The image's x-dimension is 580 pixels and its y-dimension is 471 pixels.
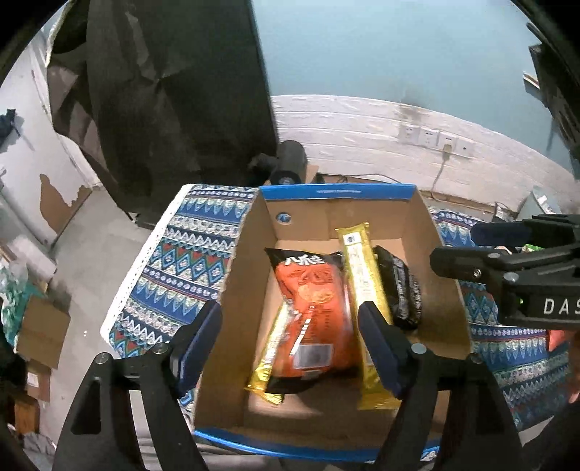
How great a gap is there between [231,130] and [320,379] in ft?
2.119

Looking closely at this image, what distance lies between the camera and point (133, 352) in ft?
0.854

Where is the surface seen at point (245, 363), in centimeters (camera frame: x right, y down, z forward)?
(-4.9, 13.7, 22.7)

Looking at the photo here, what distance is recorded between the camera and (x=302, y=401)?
0.214 meters

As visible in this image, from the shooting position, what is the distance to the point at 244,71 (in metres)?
0.532

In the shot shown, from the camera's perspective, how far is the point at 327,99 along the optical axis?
0.697 m

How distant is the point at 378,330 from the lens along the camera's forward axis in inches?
3.31

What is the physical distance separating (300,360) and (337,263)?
4.38 inches

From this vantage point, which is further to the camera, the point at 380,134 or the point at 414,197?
the point at 380,134

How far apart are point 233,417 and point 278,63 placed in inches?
37.47

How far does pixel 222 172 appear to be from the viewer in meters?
0.610

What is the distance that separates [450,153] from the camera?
2.223 ft

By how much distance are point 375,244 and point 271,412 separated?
288mm

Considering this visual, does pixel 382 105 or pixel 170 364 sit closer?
pixel 170 364

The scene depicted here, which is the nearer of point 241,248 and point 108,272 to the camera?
point 241,248

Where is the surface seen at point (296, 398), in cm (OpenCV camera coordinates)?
(1.0, 18.2, 21.7)

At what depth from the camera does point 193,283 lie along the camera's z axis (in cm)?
34.6

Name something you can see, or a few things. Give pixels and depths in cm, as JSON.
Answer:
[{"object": "cardboard box", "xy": [440, 308], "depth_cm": 19.2}, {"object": "orange octopus-snack bag", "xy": [314, 312], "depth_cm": 18.3}, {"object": "long yellow biscuit pack", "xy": [363, 290], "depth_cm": 20.5}]
